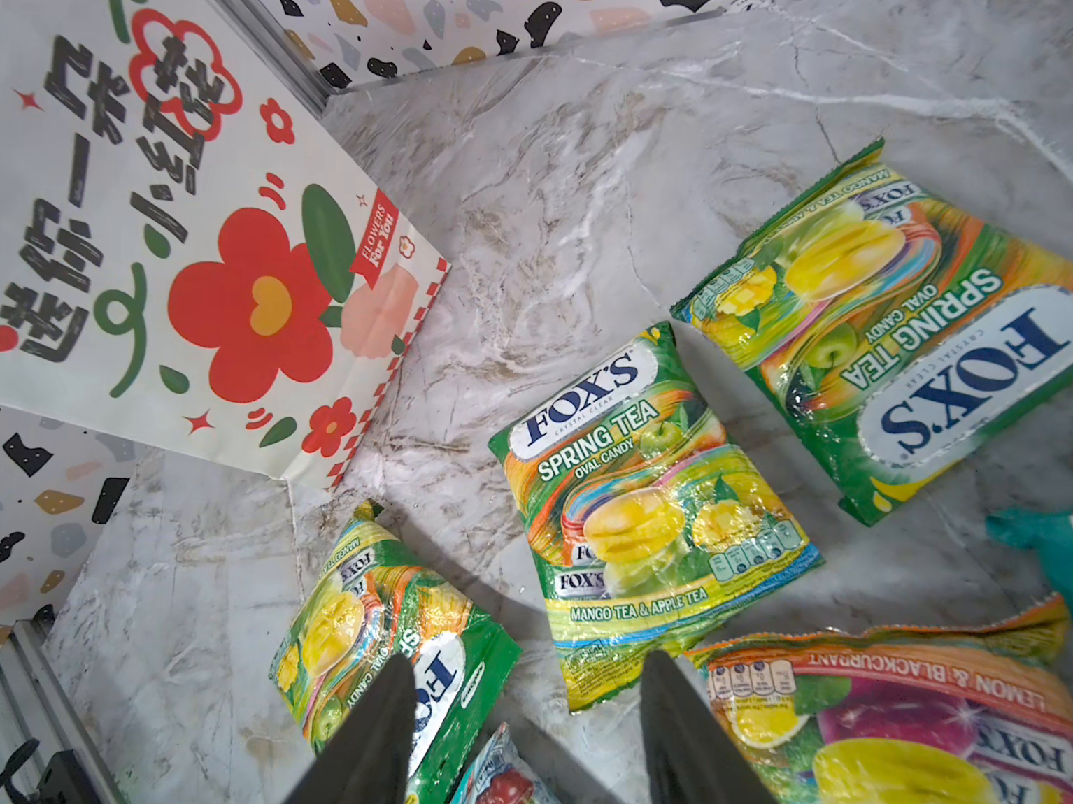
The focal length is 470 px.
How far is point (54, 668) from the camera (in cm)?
47.3
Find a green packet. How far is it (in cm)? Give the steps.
Location: (904, 322)
Endpoints: (821, 180), (1010, 424)
Span in the image = sqrt((1010 - 821)**2 + (424 - 180)**2) = 309 px
True span ~ 14.5 cm
Distance from the camera = focal length * true span / span in the image = 470 * 14.5 / 309 = 22.1 cm
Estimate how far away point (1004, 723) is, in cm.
15.5
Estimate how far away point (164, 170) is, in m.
0.219
